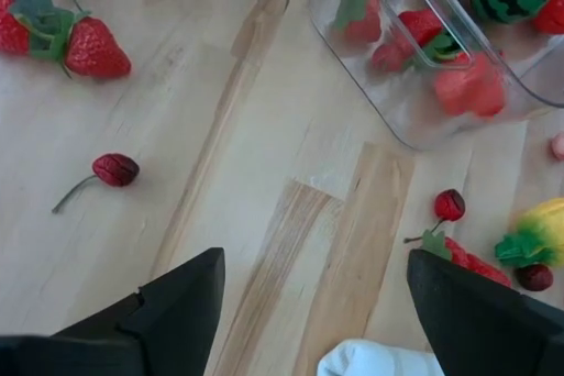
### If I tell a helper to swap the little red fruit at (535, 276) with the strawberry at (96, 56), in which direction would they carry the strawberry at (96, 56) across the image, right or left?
Right.

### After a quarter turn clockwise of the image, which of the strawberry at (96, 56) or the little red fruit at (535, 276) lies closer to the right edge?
The strawberry.

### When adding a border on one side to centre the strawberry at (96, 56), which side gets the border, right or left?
Left.

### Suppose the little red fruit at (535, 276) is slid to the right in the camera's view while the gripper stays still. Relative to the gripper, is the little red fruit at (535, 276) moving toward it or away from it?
Away from it.

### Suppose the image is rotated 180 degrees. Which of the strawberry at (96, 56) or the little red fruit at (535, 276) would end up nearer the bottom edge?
The strawberry.

